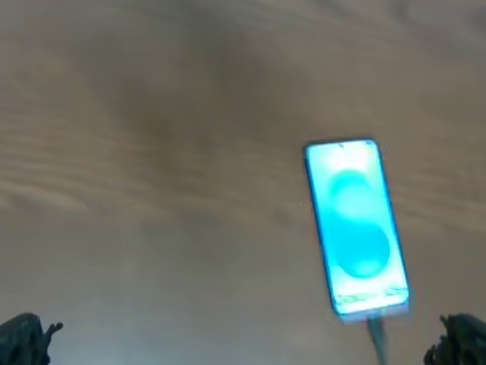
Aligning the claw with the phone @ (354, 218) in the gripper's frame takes 10.4cm to the right and 13.0cm down.
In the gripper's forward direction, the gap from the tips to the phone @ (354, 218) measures 27.5cm.
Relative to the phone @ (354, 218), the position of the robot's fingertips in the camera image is lower.
